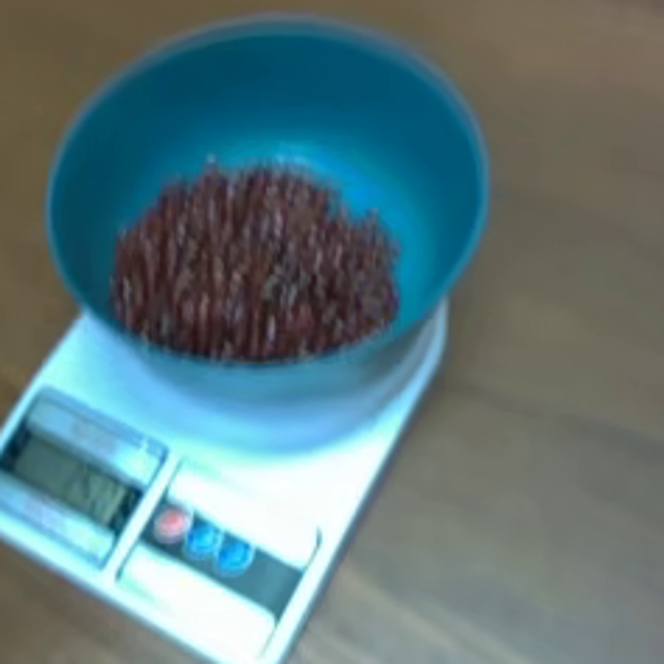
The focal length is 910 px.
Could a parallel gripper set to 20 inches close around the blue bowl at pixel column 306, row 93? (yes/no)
yes
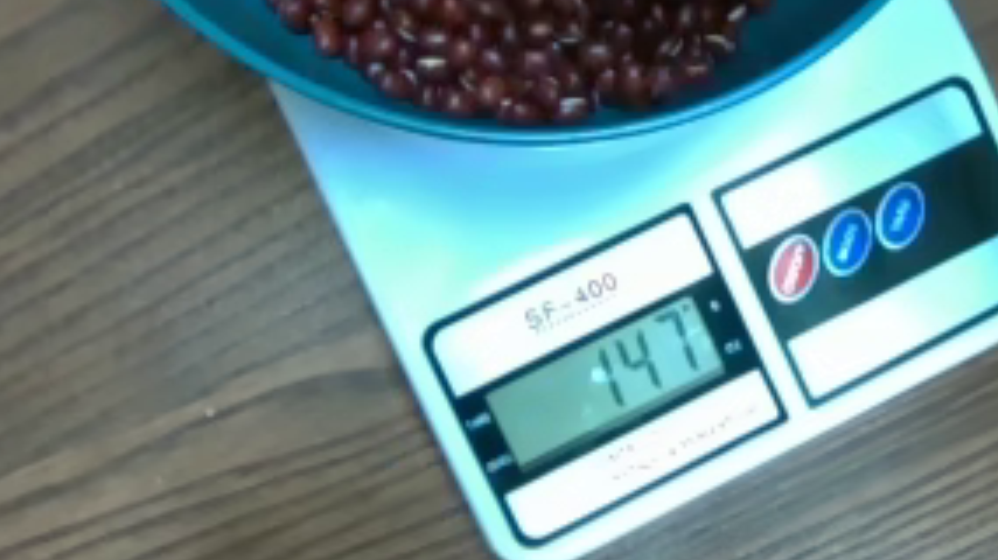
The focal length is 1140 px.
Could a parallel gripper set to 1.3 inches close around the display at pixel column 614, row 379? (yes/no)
yes
